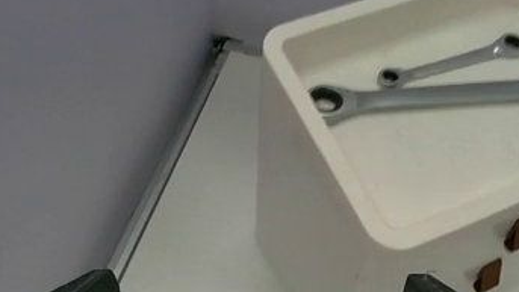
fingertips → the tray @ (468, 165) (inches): 12.2
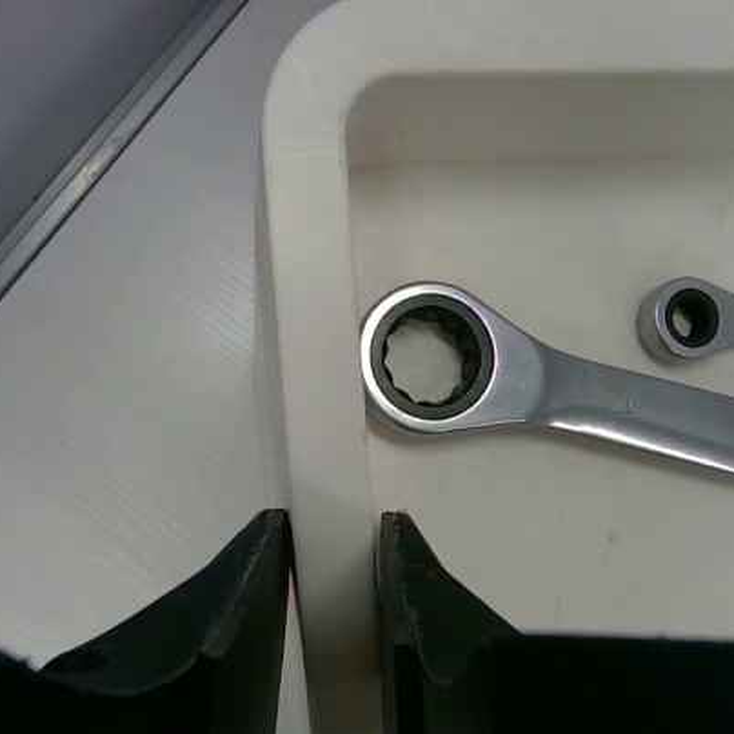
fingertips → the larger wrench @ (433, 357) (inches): 1.7
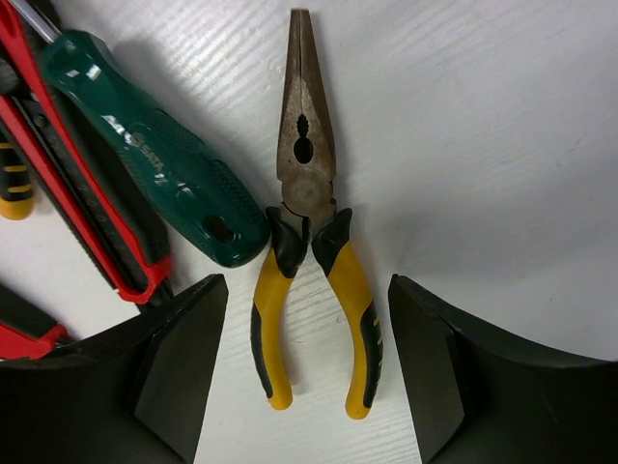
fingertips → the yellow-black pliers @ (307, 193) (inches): 1.4
